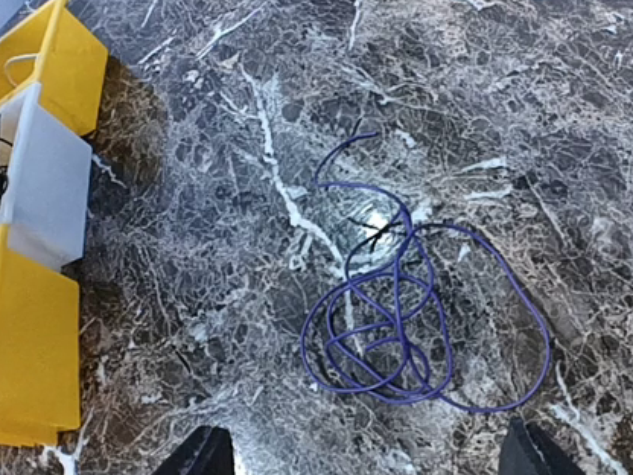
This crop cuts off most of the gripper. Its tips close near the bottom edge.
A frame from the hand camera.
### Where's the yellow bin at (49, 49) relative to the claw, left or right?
Left.

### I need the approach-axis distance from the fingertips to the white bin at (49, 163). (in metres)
0.235 metres.

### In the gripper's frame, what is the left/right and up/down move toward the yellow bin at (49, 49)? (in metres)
Left 0.249 metres, up 0.035 metres.

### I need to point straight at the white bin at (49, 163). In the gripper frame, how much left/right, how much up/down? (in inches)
Left 8.8 inches, down 1.4 inches.

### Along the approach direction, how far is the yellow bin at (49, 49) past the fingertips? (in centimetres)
29.8 centimetres.

